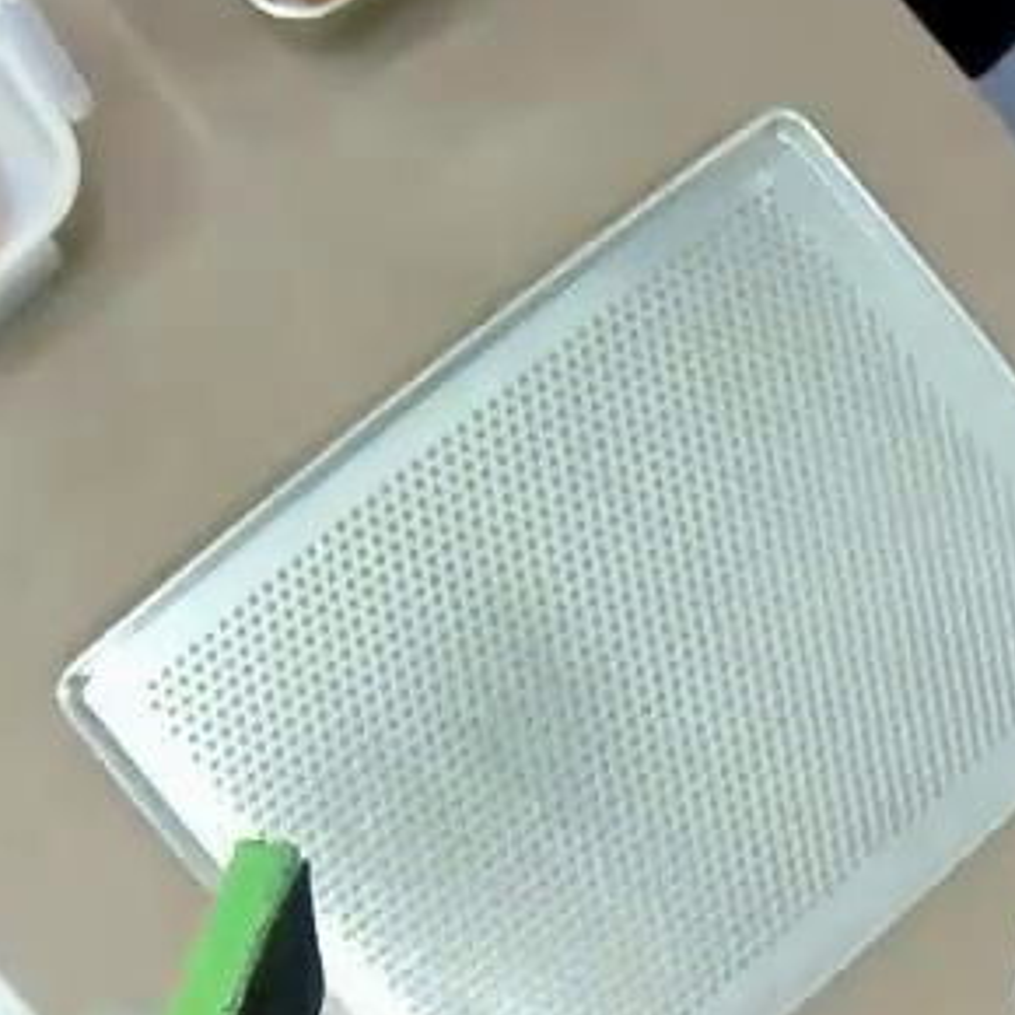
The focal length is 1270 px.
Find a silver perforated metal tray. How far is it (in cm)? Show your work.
Location: (631, 670)
Opposite edges: (410, 385), (869, 941)
Size in the image = √((869 − 410)² + (941 − 385)²) = 721 px
Physical size ≈ 30.8 cm
Distance = focal length × physical size ÷ size in the image = 1270 × 30.8 ÷ 721 = 54.3 cm
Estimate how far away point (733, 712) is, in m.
0.528
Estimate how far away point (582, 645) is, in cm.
52.2
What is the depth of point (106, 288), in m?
0.503
